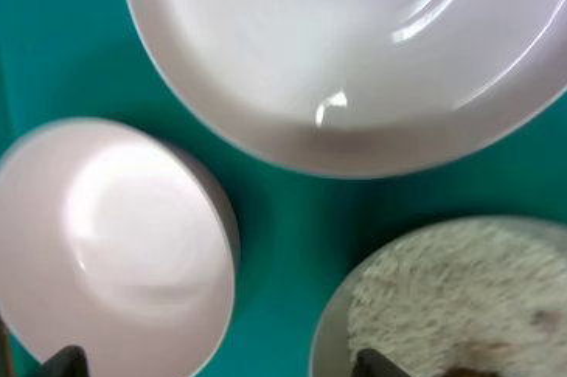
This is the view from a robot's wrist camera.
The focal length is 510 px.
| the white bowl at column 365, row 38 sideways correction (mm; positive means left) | -59 |
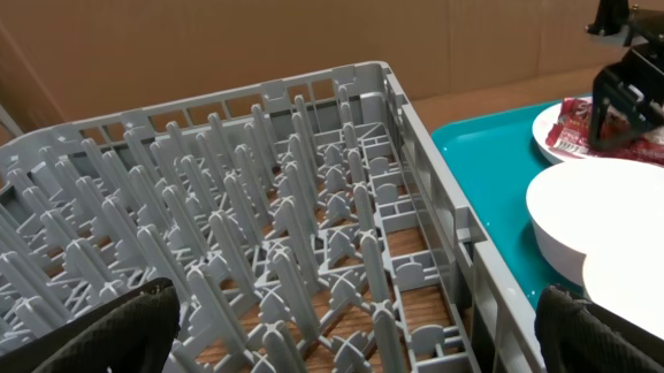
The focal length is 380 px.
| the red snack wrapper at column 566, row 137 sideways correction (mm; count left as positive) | -217 |
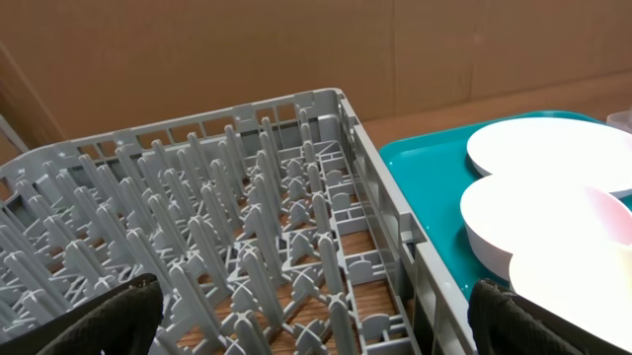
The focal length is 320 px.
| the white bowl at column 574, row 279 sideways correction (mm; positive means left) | -136 |
